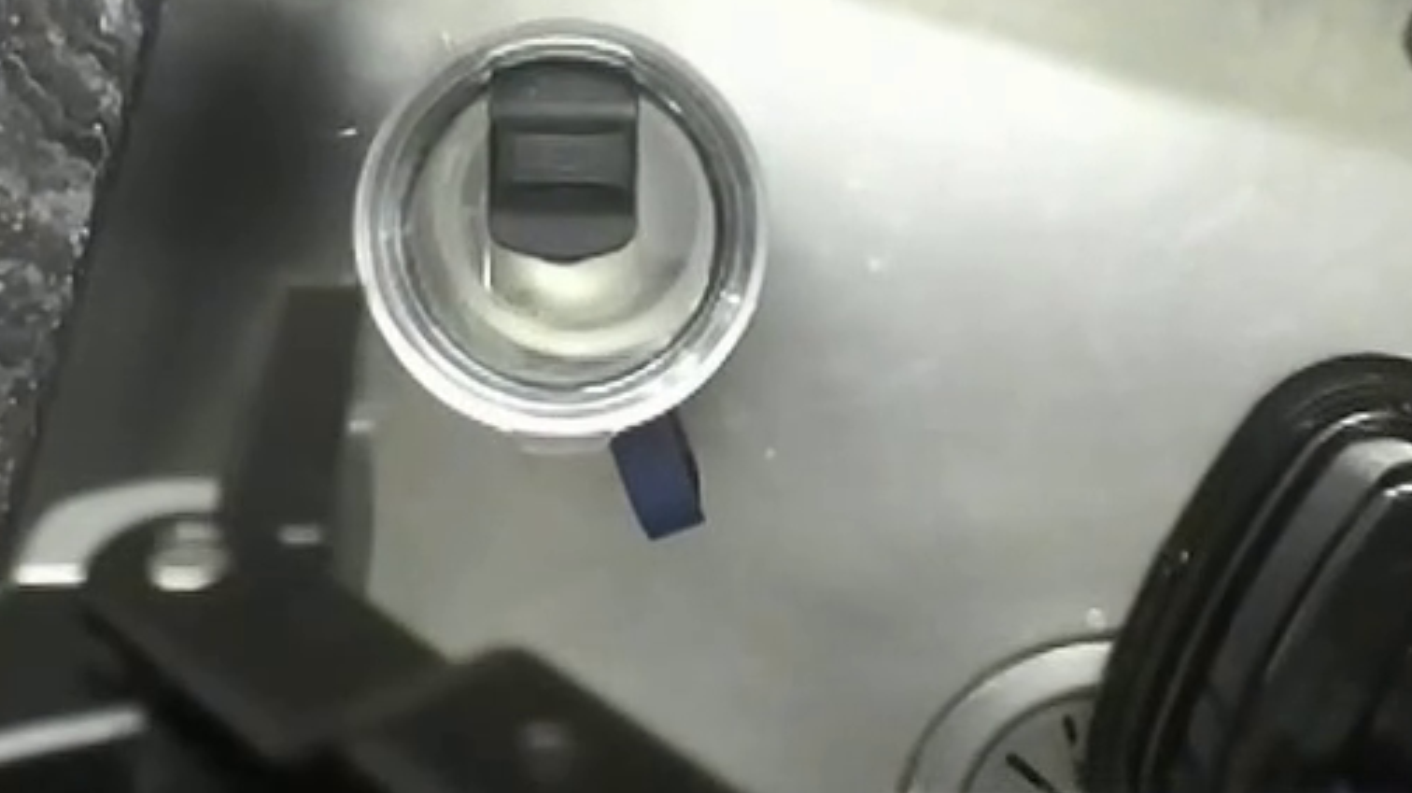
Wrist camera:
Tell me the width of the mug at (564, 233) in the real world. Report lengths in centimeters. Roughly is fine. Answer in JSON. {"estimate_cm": 9}
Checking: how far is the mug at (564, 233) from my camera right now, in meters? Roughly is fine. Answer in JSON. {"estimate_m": 0.44}
